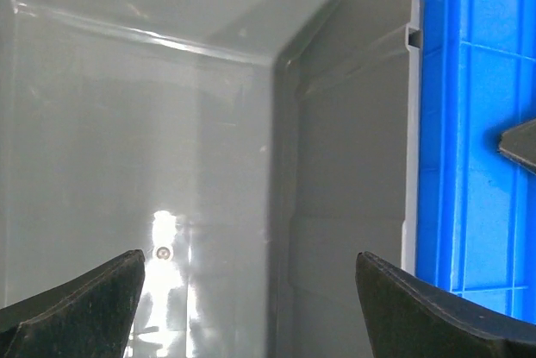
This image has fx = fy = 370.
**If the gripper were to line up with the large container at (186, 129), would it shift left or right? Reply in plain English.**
With the gripper as reference, the large container at (186, 129) sits to the left.

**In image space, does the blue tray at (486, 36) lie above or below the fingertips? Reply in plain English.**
In the picture, the blue tray at (486, 36) is above the fingertips.

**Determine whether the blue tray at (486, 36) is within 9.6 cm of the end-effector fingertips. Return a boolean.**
false

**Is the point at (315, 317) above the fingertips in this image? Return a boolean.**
False.

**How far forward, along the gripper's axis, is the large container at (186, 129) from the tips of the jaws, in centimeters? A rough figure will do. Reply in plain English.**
Looking down the gripper's axis, the fingertips are behind the large container at (186, 129) by 21 cm.

